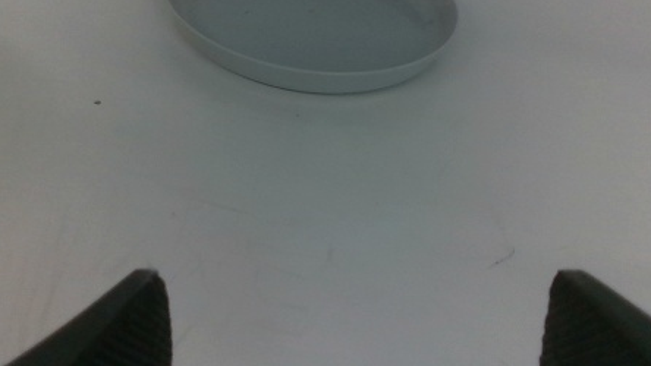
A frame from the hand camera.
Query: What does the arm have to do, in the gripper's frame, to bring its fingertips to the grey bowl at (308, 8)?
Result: 1.9 centimeters to the left; 0.4 centimeters up; 34.0 centimeters forward.
